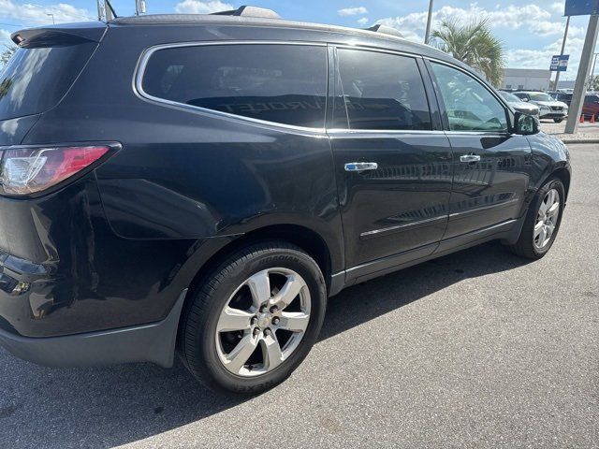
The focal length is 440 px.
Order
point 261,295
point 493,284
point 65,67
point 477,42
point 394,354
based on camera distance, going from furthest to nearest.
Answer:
point 477,42
point 493,284
point 394,354
point 261,295
point 65,67

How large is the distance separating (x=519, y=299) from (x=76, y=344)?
3.04 metres

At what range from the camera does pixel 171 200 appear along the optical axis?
1.84 m

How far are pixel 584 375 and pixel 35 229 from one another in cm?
285

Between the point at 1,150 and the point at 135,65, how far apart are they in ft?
2.07

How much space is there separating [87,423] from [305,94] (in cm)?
195

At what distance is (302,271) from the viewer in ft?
7.63

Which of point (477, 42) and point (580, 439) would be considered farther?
point (477, 42)

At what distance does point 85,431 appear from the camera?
207 centimetres

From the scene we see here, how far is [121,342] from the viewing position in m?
1.92

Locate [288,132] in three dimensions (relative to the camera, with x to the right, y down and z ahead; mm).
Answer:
(-53, -456, 2197)

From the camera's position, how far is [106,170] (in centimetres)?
173

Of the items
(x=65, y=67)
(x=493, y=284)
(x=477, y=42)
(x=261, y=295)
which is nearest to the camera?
(x=65, y=67)

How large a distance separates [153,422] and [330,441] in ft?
2.82

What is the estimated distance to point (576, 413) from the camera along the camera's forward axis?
2.20m

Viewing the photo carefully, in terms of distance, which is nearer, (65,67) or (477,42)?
(65,67)

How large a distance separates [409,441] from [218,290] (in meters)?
1.11

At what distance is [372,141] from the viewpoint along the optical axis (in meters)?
2.53

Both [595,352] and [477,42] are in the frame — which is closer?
[595,352]

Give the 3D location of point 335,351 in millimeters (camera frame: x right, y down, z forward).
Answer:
(221, 778, 2727)

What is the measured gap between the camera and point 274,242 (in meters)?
2.21

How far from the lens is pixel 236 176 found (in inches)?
78.3

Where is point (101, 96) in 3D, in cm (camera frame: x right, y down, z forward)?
(-80, -52, 181)
